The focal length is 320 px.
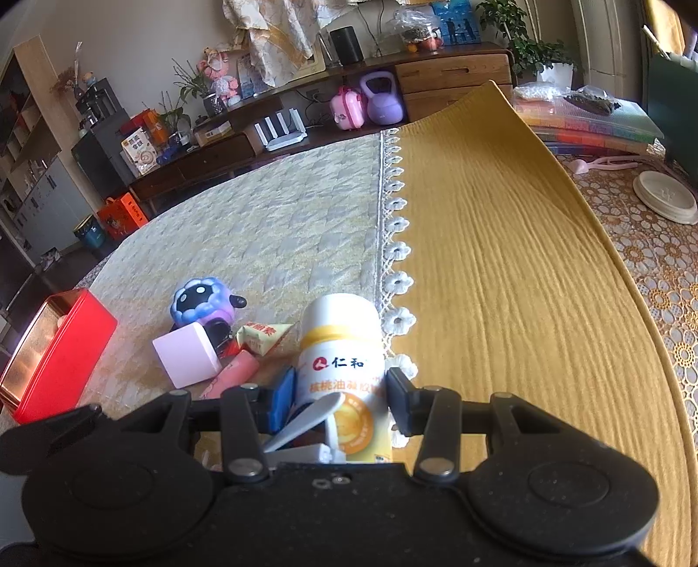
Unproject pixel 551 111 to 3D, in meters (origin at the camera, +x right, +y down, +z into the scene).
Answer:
(0.236, -0.211, 0.266)

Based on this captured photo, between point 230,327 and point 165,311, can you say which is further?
point 165,311

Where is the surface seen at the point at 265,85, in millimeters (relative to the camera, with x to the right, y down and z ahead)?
(-433, -1199, 1517)

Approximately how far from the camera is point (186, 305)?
219 mm

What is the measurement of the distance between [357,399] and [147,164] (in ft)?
8.101

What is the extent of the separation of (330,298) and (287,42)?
174.3 cm

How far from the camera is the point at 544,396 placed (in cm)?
14.0

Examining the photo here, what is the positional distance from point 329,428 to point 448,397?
4.3cm

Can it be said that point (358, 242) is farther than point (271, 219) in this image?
No

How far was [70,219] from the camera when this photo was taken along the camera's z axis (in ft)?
7.884

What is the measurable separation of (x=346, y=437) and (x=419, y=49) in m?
1.620

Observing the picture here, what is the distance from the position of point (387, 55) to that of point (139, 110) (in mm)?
1834

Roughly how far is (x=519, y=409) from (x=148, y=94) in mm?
2634

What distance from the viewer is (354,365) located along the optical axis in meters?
0.129

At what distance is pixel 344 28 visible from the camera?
120.3 centimetres

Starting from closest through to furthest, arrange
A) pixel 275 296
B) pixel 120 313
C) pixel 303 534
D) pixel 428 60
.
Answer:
pixel 303 534
pixel 275 296
pixel 120 313
pixel 428 60

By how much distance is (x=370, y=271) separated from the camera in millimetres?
245

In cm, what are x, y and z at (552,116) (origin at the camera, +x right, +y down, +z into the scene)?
(23.6, -20.4, 26.5)

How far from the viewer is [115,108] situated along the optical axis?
1.750 metres

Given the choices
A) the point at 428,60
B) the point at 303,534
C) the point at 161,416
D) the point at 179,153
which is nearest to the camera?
the point at 303,534

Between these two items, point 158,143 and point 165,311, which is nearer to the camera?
point 165,311

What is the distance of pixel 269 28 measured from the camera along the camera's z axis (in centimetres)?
119.7

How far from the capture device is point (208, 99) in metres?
1.503
